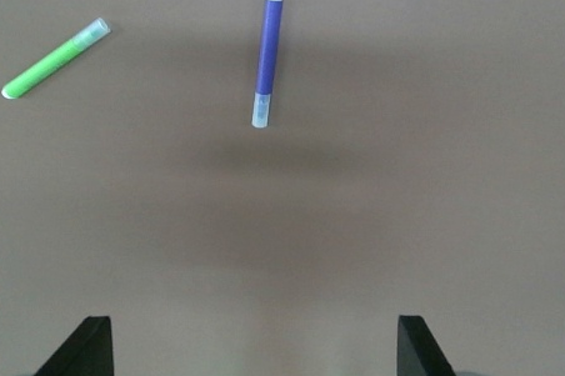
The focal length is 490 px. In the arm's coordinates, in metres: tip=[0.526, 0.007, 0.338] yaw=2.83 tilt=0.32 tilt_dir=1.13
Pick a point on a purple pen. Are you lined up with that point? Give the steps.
Purple pen: pixel (268, 59)
Where the gripper would land: (288, 71)
Gap right in the image ≈ -0.019 m
Gap up in the image ≈ 0.014 m
Image right, in the arm's axes = (cos(yaw), sin(yaw)) = (cos(2.83), sin(2.83)) = (-0.952, 0.307)
Image up, in the arm's axes = (-sin(yaw), cos(yaw)) = (-0.307, -0.952)
Move = gap right × image right + gap up × image up = -0.019 × (-0.952, 0.307) + 0.014 × (-0.307, -0.952) = (0.014, -0.019) m
Target = tip + move = (0.526, 0.007) + (0.014, -0.019) = (0.540, -0.012) m
Length of the move = √(0.014² + (-0.019)²) = 0.024 m
Lined up (within 0.02 m)? 0.024 ≥ 0.02, so no
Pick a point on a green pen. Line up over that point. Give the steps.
Green pen: pixel (55, 59)
Where the gripper would land: (288, 71)
Gap right in the image ≈ -0.228 m
Gap up in the image ≈ 0.017 m
Image right, in the arm's axes = (cos(yaw), sin(yaw)) = (cos(2.83), sin(2.83)) = (-0.952, 0.307)
Image up, in the arm's axes = (-sin(yaw), cos(yaw)) = (-0.307, -0.952)
Move = gap right × image right + gap up × image up = -0.228 × (-0.952, 0.307) + 0.017 × (-0.307, -0.952) = (0.212, -0.086) m
Target = tip + move = (0.526, 0.007) + (0.212, -0.086) = (0.738, -0.079) m
Length of the move = √(0.212² + (-0.086)²) = 0.229 m
Lined up before the move (within 0.02 m)? 0.229 ≥ 0.02, so no
